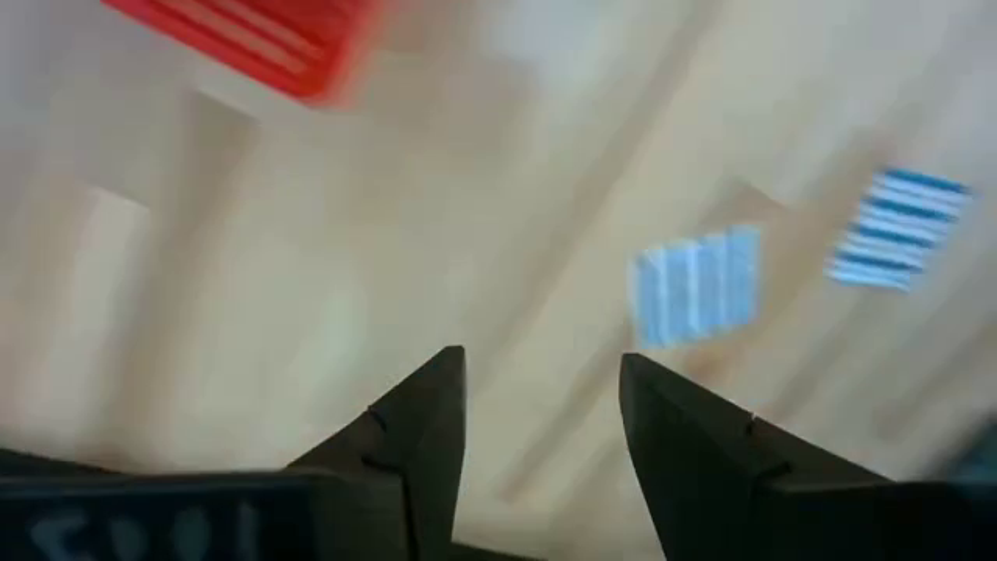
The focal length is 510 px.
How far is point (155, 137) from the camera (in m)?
0.194
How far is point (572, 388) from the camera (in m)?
0.283
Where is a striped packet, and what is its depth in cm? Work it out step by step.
Location: (912, 204)
Edge pixels: (867, 285), (928, 177)
Span in the image = √((928 - 867)² + (285 - 177)²) = 124 px
Actual span ≈ 6.3 cm
Depth = focal length × actual span / span in the image = 510 × 6.3 / 124 = 25.9 cm
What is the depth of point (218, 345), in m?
0.236
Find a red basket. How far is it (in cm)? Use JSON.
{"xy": [288, 41], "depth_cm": 17.5}
